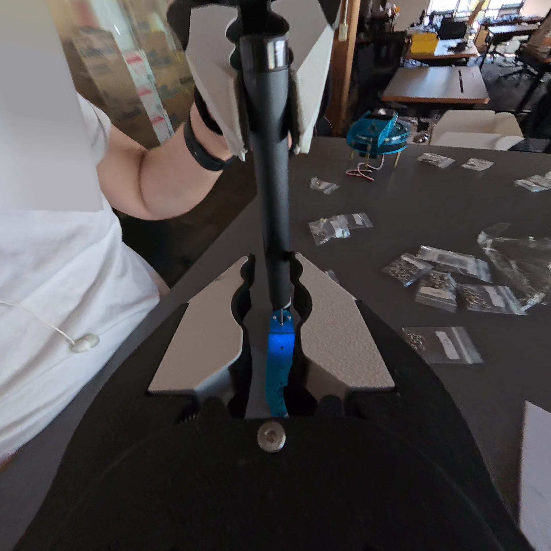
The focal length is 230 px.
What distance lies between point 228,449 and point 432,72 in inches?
140.06

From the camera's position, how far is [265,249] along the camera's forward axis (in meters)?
0.138

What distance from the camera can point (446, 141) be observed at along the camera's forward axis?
3.640ft

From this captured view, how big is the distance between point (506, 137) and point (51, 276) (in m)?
1.581

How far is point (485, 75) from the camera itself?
487.0 cm

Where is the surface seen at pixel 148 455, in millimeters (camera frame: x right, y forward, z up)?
(-26, 47, -37)

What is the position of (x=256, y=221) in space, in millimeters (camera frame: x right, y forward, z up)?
(-34, 419, 98)

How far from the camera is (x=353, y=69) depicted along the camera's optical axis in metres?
4.772

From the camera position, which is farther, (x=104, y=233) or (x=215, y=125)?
(x=104, y=233)

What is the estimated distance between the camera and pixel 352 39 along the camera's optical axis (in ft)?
8.828

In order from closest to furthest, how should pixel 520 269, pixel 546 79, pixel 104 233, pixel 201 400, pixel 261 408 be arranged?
1. pixel 201 400
2. pixel 261 408
3. pixel 104 233
4. pixel 520 269
5. pixel 546 79

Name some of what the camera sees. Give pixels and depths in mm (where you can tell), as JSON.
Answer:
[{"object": "bracket", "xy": [280, 351], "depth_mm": 200}, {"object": "screwdriver", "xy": [269, 178], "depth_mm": 107}, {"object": "dark table", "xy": [387, 208], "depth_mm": 415}, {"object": "blue round assembly", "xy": [377, 131]}]

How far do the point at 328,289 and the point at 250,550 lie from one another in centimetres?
8.0

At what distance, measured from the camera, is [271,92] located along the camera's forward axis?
0.085 metres

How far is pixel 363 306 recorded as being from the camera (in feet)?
0.303

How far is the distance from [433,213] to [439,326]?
230 mm

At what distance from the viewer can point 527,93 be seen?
10.228 ft

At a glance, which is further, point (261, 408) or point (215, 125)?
point (261, 408)
